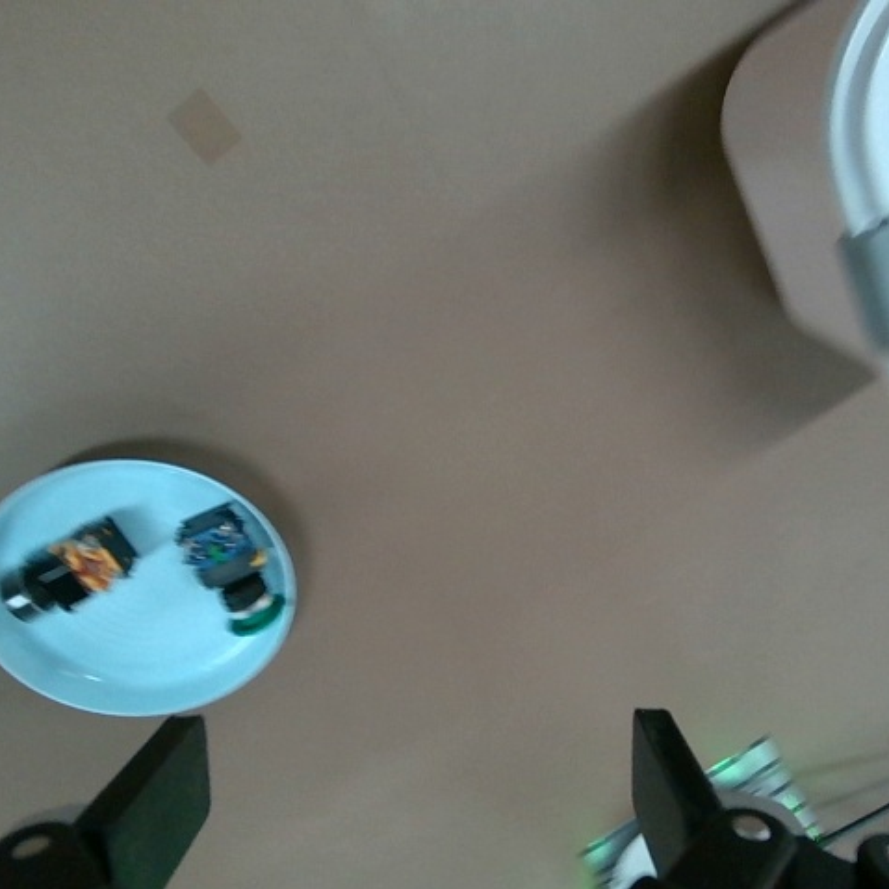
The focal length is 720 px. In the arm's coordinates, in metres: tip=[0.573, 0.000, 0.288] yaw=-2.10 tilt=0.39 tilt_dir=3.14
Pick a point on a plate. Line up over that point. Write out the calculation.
Plate: pixel (149, 648)
Spot straight below the gripper: (350, 359)
Gap right in the image ≈ -0.149 m
Gap up in the image ≈ -0.185 m
Image right, in the arm's axes = (cos(yaw), sin(yaw)) = (cos(-2.10), sin(-2.10)) = (-0.505, -0.863)
Image up, in the arm's axes = (-sin(yaw), cos(yaw)) = (0.863, -0.505)
Move = gap right * image right + gap up * image up = -0.149 * (-0.505, -0.863) + (-0.185) * (0.863, -0.505) = (-0.084, 0.222) m
Target = tip + move = (0.573, 0.000) + (-0.084, 0.222) = (0.489, 0.222) m
Length of the move = sqrt((-0.084)^2 + 0.222^2) = 0.237 m
Lined up before moving (within 0.02 m)? 0.237 >= 0.02, so no
